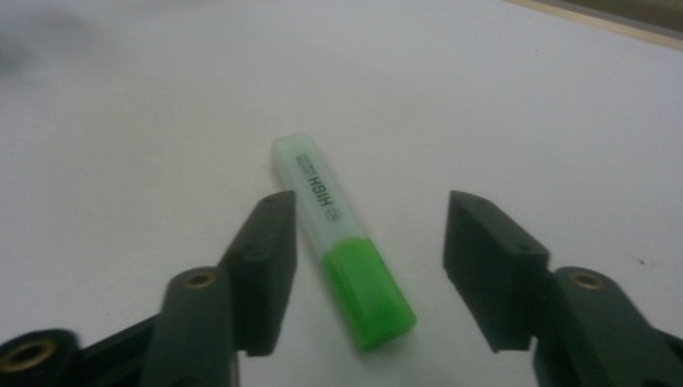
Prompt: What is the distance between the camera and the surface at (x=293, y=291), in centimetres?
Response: I'd estimate 15 cm.

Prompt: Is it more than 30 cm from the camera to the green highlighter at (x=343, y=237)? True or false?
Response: false

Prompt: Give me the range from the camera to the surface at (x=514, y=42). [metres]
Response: I'd say 0.31 m.

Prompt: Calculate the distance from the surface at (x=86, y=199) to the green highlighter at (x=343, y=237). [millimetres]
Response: Looks like 138 mm.

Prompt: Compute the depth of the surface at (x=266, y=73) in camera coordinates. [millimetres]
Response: That's 268 mm.

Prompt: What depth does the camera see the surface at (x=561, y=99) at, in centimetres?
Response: 26 cm from the camera.

